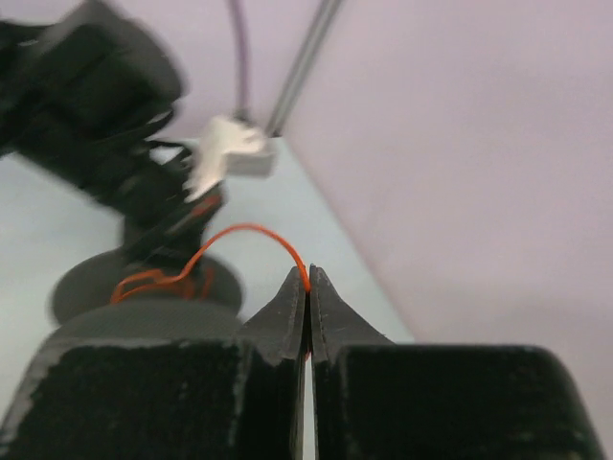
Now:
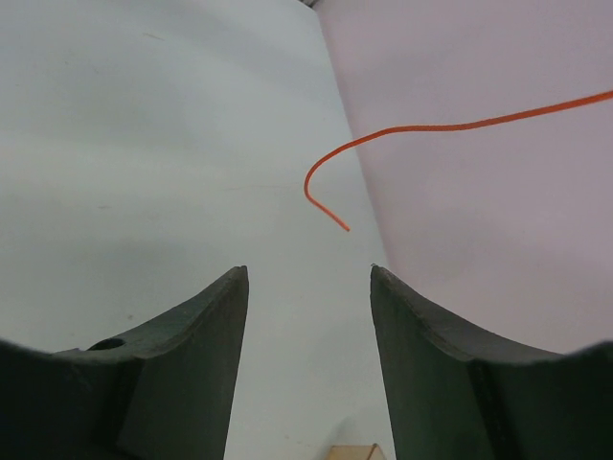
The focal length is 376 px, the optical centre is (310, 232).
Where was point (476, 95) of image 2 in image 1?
[430, 172]
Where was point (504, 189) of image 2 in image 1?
[488, 249]
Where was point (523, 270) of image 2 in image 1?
[538, 322]
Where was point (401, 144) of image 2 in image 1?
[388, 230]
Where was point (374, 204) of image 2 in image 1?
[386, 290]
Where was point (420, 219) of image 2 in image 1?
[429, 295]
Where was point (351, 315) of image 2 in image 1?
hidden
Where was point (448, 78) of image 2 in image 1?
[403, 163]
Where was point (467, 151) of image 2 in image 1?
[444, 223]
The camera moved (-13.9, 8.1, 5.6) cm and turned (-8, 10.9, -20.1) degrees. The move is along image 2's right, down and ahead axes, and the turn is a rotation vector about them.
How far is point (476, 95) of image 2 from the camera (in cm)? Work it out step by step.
Same point in image 1: (430, 172)
Lens distortion: small
With the camera's turn undone = (430, 172) rotated by (8, -10.9, 20.1) degrees = (380, 154)
Shift in x = 380 - 476 = -96 px
Pixels from centre = 380 - 310 = 70 px
Depth = (focal length * move right - pixels from centre * move ahead) / shift = (376 * (-13.9) - 70 * 5.6) / (-96) = (-5226.4 - 392) / (-96) = -5618.4 / (-96) = 58.5 cm
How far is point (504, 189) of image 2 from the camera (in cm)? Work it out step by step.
Same point in image 1: (488, 249)
Lens distortion: small
With the camera's turn undone = (488, 249) rotated by (8, -10.9, 20.1) degrees = (401, 242)
Shift in x = 401 - 504 = -103 px
Pixels from centre = 401 - 310 = 91 px
Depth = (focal length * move right - pixels from centre * move ahead) / shift = (376 * (-13.9) - 91 * 5.6) / (-103) = (-5226.4 - 509.6) / (-103) = -5736 / (-103) = 55.7 cm
